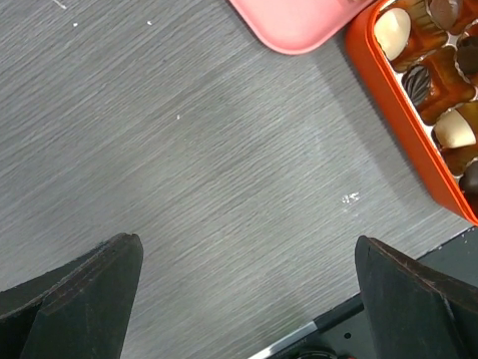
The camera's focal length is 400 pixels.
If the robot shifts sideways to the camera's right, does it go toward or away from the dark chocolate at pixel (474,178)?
toward
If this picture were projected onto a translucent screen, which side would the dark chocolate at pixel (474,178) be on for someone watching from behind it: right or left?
left
